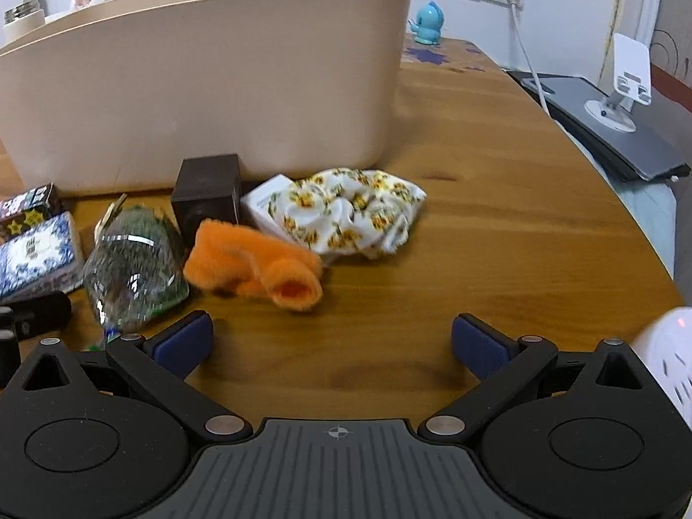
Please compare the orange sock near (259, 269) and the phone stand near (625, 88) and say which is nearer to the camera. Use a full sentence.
The nearer to the camera, of the orange sock near (259, 269) and the phone stand near (625, 88), is the orange sock.
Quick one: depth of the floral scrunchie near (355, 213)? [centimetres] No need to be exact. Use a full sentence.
The floral scrunchie near (355, 213) appears at a camera distance of 16 cm.
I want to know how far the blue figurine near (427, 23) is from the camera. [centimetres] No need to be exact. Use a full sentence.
From where the picture was taken, the blue figurine near (427, 23) is about 51 cm away.
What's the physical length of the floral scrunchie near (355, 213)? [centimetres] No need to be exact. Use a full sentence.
The true length of the floral scrunchie near (355, 213), not its pixel size, is 7 cm.
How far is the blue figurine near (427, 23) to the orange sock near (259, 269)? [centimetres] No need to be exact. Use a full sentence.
The estimated distance from the orange sock near (259, 269) to the blue figurine near (427, 23) is 52 cm.
